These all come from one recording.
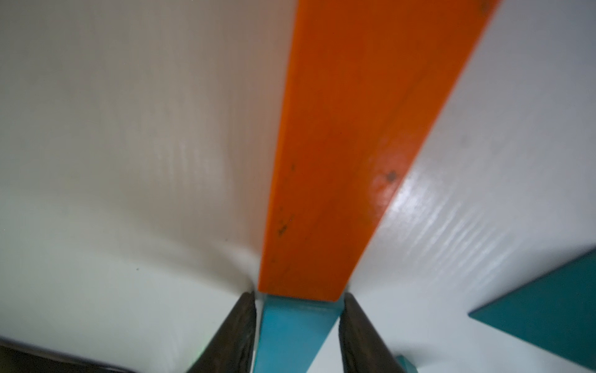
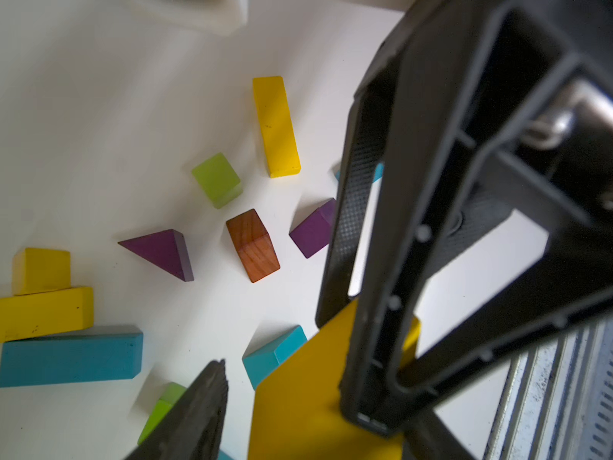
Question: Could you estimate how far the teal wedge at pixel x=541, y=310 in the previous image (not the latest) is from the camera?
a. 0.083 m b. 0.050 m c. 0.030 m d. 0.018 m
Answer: a

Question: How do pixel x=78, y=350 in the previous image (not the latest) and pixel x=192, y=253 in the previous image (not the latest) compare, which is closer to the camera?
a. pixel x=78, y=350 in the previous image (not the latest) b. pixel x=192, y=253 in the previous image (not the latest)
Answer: b

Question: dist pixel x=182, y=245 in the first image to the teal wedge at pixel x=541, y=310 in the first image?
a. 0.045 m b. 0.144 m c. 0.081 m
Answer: b

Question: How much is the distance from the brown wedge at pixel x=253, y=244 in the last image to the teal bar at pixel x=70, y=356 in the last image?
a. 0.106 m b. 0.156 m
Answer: b

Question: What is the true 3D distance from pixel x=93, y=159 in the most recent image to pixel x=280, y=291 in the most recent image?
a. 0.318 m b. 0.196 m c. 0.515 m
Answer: b

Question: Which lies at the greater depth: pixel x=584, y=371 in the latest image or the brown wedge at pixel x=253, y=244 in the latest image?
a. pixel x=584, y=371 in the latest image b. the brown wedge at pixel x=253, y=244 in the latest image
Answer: a

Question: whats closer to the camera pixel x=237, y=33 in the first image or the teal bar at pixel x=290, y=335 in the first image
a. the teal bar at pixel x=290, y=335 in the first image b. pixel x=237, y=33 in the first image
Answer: b

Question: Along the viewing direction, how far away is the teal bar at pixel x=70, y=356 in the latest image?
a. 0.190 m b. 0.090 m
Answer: a

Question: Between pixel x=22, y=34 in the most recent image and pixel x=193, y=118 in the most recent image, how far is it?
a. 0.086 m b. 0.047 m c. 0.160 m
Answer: c

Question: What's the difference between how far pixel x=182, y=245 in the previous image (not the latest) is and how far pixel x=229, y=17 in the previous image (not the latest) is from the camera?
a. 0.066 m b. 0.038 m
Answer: b

